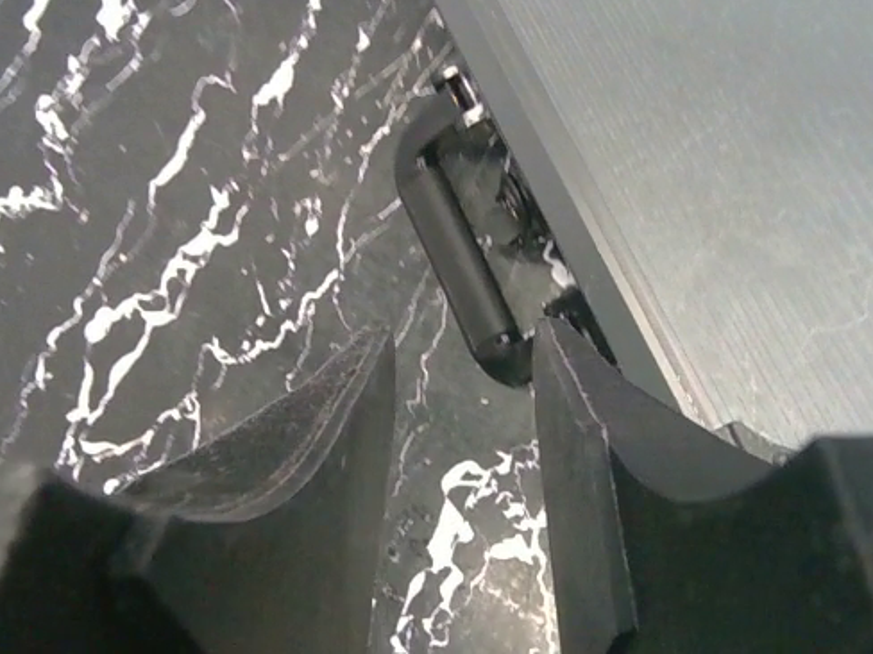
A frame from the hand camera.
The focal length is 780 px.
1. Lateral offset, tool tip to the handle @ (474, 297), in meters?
right by 0.004 m
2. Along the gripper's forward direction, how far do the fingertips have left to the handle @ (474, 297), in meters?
0.125 m
